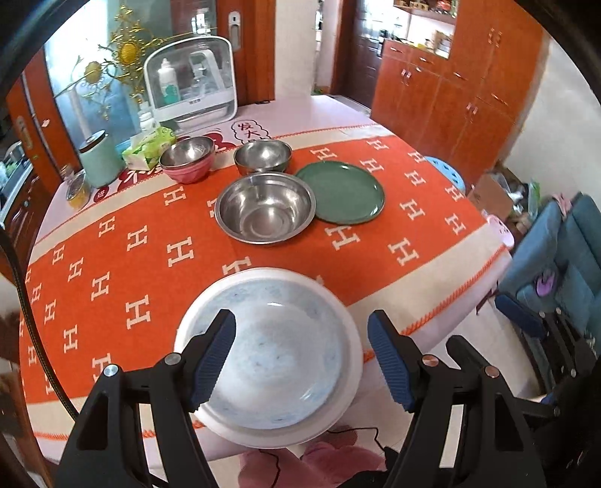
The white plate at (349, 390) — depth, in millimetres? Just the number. 221
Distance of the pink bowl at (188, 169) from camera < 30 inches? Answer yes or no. yes
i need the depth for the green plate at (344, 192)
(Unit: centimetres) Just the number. 42.2
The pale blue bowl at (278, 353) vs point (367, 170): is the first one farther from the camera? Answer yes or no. no
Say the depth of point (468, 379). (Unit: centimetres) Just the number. 6.7
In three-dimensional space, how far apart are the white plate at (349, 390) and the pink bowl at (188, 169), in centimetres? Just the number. 43.7
